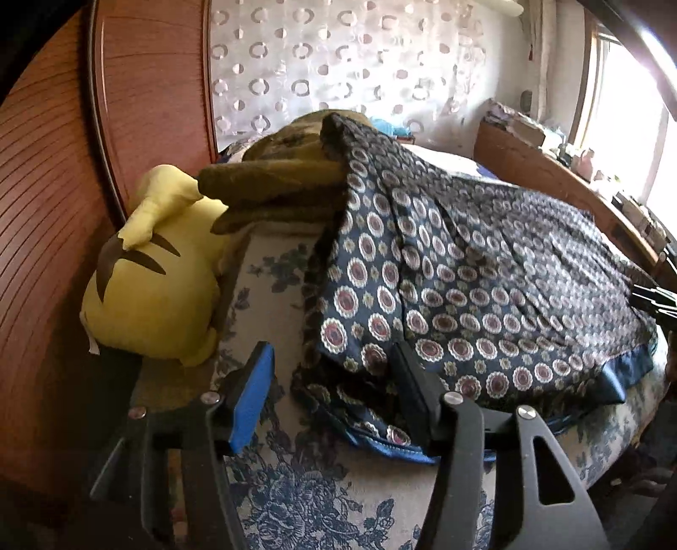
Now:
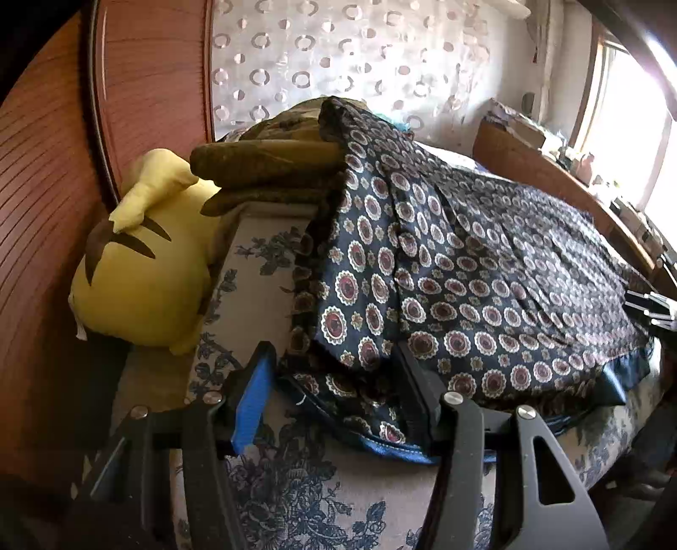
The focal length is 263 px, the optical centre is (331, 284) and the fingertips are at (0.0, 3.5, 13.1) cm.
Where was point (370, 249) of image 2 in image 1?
[372, 265]
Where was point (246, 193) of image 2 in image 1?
[254, 213]
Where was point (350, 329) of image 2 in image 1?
[350, 338]
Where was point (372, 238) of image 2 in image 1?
[376, 254]
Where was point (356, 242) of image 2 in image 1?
[356, 259]
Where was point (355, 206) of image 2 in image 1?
[357, 225]
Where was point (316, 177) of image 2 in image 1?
[320, 196]
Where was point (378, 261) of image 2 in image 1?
[382, 275]
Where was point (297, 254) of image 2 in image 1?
[305, 272]
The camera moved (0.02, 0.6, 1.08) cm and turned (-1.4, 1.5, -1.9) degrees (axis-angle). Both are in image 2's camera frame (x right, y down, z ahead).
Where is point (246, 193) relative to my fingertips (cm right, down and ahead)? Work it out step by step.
Same point in image 1: (254, 213)
Lens distortion: too large to triangulate
Depth ≈ 19.3 cm
Right of the camera ≈ -6.9 cm
Down from the camera ≈ -7.3 cm
From the fingertips = (right, down, depth) - fingertips = (-6.9, -7.3, 19.3) - (0.0, 3.5, 13.1) = (-6.9, -10.8, 6.2) cm
If I closed now, would that point be between the fingertips? no
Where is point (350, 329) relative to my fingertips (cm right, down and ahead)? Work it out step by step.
Same point in image 1: (350, 338)
Lens distortion: small
With the camera's turn undone = (350, 338) rotated by (1.4, -1.5, 1.9) degrees = (341, 332)
Shift in x = 341 - 350 = -9 px, too small to triangulate
Depth ≈ 11.8 cm
Right of the camera = (x - centre x) · depth / focal length = (350 - 331) · 11.8 / 263 = 0.9 cm
Down from the camera = (y - centre y) · depth / focal length = (329 - 284) · 11.8 / 263 = 2.0 cm
From the fingertips = (right, down, depth) - fingertips = (0.9, 2.0, 11.8) - (0.0, 3.5, 13.1) = (0.9, -1.5, -1.3) cm
If I closed now, would that point be between the fingertips? maybe
